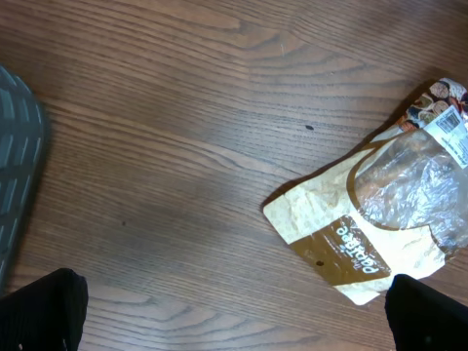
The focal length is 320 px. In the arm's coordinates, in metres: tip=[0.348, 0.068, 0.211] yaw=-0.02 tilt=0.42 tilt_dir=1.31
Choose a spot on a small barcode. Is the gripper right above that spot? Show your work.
Small barcode: at (448, 122)
Spot straight below the gripper: (210, 198)
Error right in the picture ≈ 0.217 m
Error up in the picture ≈ 0.074 m
Picture right, in the arm's axes = (cos(yaw), sin(yaw)) = (cos(-0.02), sin(-0.02)) = (1.000, -0.020)
Picture up, in the arm's axes = (-sin(yaw), cos(yaw)) = (0.020, 1.000)
Move = error right × picture right + error up × picture up = 0.217 × (1.000, -0.020) + 0.074 × (0.020, 1.000) = (0.218, 0.070) m
New position = tip + move = (0.348, 0.068) + (0.218, 0.070) = (0.566, 0.138) m
Distance to move = √(0.218² + 0.070²) = 0.229 m
Lined up (within 0.02 m)? 0.229 ≥ 0.02, so no
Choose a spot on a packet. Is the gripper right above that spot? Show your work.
Packet: at (376, 219)
Spot straight below the gripper: (210, 198)
Error right in the picture ≈ 0.145 m
Error up in the picture ≈ -0.013 m
Picture right, in the arm's axes = (cos(yaw), sin(yaw)) = (cos(-0.02), sin(-0.02)) = (1.000, -0.020)
Picture up, in the arm's axes = (-sin(yaw), cos(yaw)) = (0.020, 1.000)
Move = error right × picture right + error up × picture up = 0.145 × (1.000, -0.020) + (-0.013) × (0.020, 1.000) = (0.145, -0.016) m
New position = tip + move = (0.348, 0.068) + (0.145, -0.016) = (0.493, 0.052) m
Distance to move = √(0.145² + (-0.016)²) = 0.146 m
Lined up (within 0.02 m)? 0.146 ≥ 0.02, so no
